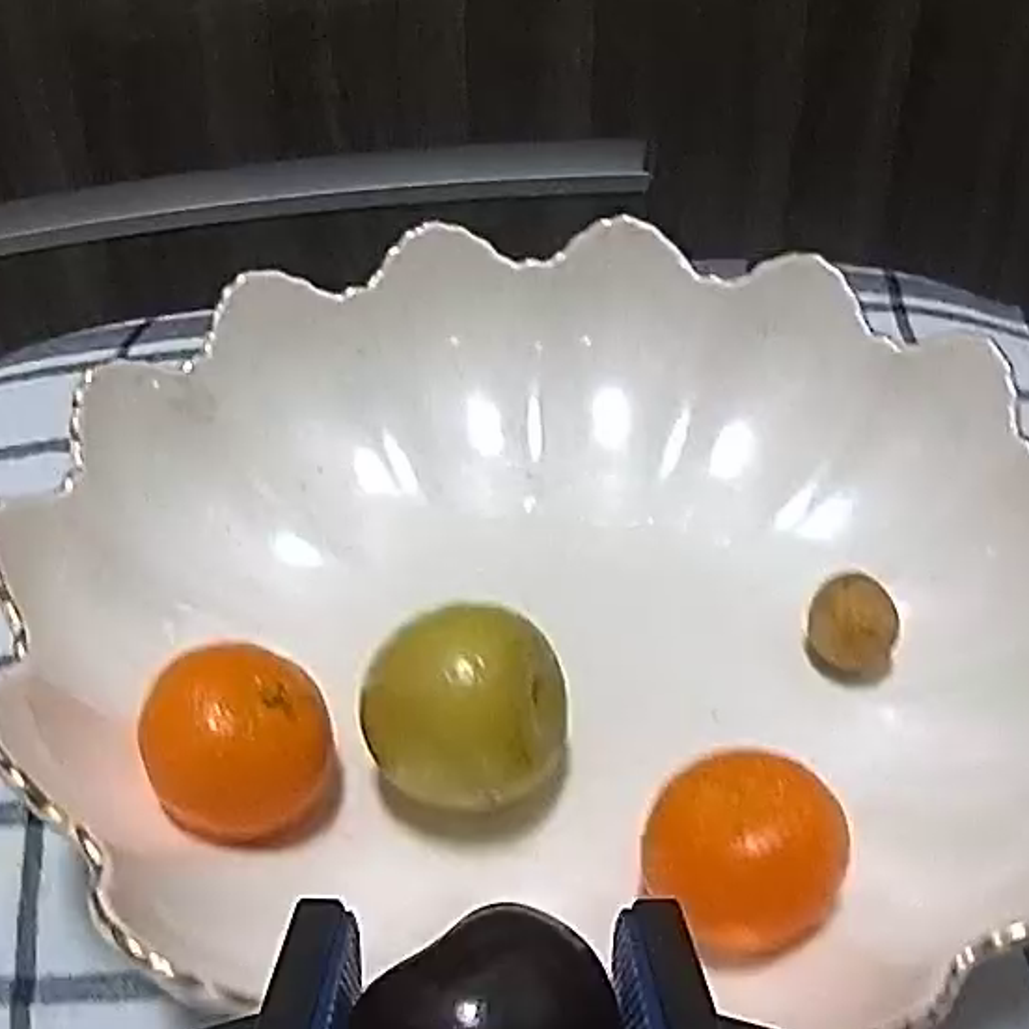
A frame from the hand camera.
[request] gripper aperture needed for the green round fruit seen at x=463, y=703 (centimetres)? Use a full sentence.
[reply] The breadth of the green round fruit seen at x=463, y=703 is about 4.7 centimetres.
[request] Range to the small tan fruit seen at x=854, y=625 (centimetres)? Use a full sentence.
[reply] The small tan fruit seen at x=854, y=625 sits 29.0 centimetres from the camera.
[request] I'm wondering how far the green round fruit seen at x=463, y=703 is from the small tan fruit seen at x=854, y=625. Measure in centimetres. Use a full sentence.
[reply] The direct distance between the small tan fruit seen at x=854, y=625 and the green round fruit seen at x=463, y=703 works out to 11.1 centimetres.
